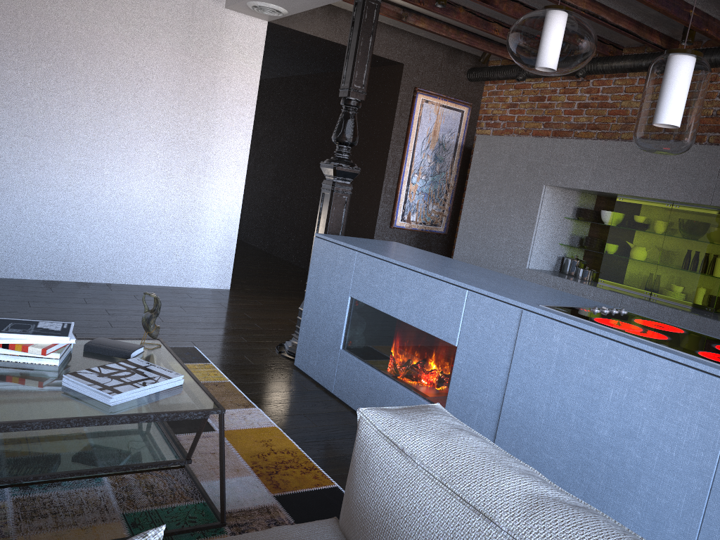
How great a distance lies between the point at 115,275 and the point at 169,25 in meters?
2.10

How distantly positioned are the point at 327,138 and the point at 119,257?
317cm

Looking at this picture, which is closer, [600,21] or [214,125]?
[600,21]

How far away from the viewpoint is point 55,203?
4.87 meters

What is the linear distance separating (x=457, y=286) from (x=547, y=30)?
1073mm

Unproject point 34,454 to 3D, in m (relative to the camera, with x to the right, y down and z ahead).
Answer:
(-1.00, 0.56, 1.92)

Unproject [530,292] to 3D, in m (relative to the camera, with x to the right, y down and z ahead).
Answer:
(0.74, 0.08, 2.69)

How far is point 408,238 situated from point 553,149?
2058 mm

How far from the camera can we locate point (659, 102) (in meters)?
2.07

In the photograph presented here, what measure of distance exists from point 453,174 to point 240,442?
4.82 meters

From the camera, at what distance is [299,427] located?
2955 millimetres

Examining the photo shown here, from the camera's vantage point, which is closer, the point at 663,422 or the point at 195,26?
the point at 663,422

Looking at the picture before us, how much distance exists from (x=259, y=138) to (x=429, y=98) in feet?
11.5

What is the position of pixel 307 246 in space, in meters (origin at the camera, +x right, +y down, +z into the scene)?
(-0.65, -0.34, 7.75)

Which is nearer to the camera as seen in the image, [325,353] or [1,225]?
[325,353]

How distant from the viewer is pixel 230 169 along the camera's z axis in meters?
5.57

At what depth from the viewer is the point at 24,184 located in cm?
473

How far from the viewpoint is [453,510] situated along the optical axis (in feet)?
3.92

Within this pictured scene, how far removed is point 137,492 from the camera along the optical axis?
215 centimetres

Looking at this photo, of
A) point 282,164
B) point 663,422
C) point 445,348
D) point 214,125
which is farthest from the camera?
point 282,164

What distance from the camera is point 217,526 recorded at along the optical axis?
2003 mm

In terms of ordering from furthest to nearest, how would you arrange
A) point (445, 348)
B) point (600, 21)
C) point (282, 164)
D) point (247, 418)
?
point (282, 164) → point (600, 21) → point (247, 418) → point (445, 348)

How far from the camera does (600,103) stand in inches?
222
